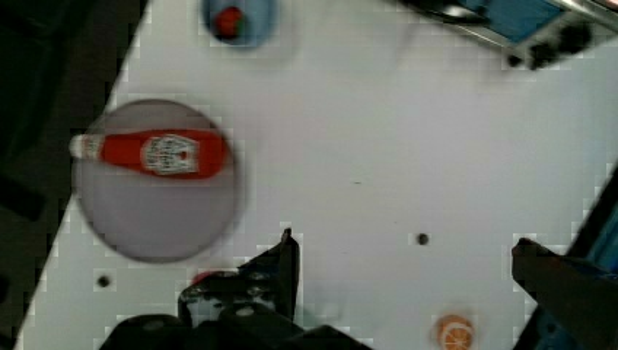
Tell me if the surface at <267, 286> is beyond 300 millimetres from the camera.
nope

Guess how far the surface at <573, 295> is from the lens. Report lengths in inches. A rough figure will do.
about 5 inches

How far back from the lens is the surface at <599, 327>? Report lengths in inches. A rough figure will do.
about 5 inches

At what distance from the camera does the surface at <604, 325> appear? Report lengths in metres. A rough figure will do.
about 0.12 metres

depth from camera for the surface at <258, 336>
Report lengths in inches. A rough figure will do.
about 4 inches

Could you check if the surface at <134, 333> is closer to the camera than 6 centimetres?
nope

